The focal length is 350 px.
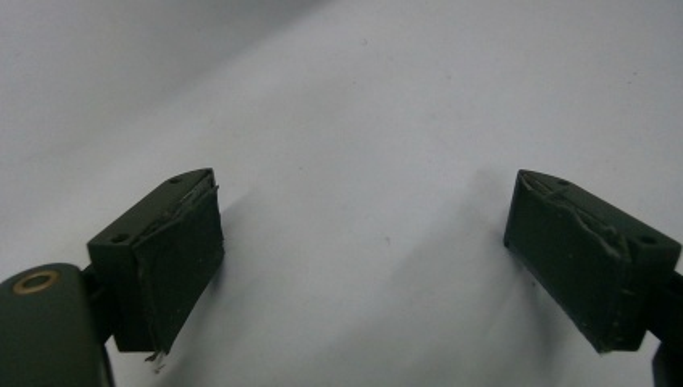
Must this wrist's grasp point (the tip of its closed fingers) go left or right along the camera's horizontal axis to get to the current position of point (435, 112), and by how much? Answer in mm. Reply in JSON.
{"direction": "right", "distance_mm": 23}

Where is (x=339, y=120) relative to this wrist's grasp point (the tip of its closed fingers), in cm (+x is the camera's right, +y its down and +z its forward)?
(-1.1, -2.7, 0.9)

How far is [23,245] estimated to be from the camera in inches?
3.95

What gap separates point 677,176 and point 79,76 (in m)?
0.209

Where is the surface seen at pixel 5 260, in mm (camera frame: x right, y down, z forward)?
(-95, 19, 99)

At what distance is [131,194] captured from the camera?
4.23 inches

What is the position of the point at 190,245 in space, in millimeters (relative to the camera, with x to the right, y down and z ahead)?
(-33, 11, 76)

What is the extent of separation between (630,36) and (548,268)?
0.400ft

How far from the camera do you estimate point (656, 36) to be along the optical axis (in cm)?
13.9

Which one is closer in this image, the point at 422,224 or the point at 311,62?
the point at 422,224

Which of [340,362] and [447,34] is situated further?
[447,34]

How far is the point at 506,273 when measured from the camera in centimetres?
9.9

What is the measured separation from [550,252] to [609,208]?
0.015m

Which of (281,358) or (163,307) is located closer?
(163,307)

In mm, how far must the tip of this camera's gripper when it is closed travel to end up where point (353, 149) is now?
18

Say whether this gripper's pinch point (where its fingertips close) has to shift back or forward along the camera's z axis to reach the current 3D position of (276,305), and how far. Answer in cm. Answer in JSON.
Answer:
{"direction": "back", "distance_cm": 1.7}

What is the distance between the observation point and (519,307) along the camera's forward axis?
95 millimetres

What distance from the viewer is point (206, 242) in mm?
83

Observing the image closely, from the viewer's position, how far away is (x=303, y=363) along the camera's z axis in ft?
0.291

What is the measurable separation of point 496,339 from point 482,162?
0.177ft

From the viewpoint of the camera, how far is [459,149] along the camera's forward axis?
11.6cm

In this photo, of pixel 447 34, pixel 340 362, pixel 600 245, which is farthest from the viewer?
pixel 447 34

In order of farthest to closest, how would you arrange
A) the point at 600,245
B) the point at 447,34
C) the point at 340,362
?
the point at 447,34
the point at 340,362
the point at 600,245

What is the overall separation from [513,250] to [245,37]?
4.76 inches

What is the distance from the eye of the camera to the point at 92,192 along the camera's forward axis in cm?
10.8

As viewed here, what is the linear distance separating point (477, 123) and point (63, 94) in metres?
0.146

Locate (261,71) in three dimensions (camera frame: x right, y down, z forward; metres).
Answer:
(-0.029, -0.045, 0.129)
